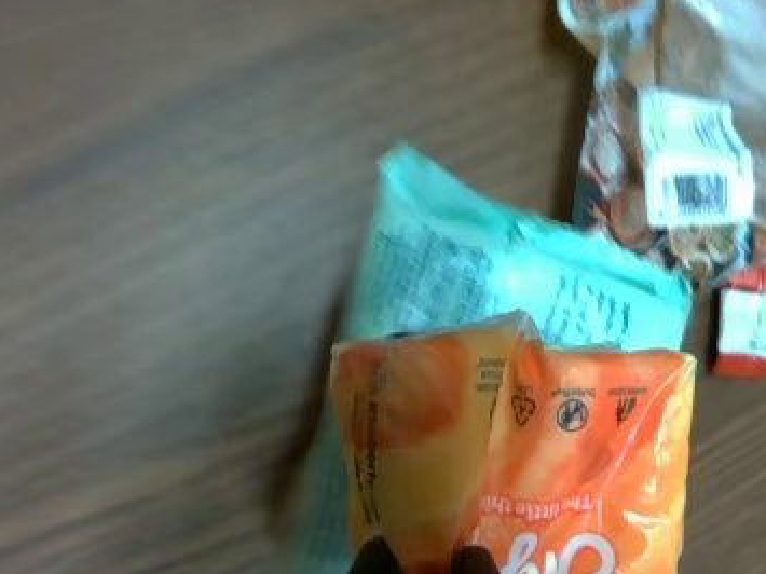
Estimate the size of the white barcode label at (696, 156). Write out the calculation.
True size ≈ 4.8 cm
Edges: (691, 98), (702, 225)
Size in the image = √((702 - 691)² + (225 - 98)²) = 127 px
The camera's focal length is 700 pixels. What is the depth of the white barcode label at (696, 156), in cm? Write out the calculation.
Distance from the camera = focal length · true size / size in the image = 700 · 4.8 / 127 = 26.5 cm
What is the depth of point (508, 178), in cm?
26.8
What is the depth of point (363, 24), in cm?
25.9
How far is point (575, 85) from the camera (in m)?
0.28
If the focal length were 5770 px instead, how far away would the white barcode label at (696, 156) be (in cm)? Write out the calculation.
Distance from the camera = focal length · true size / size in the image = 5770 · 4.8 / 127 = 218.1 cm
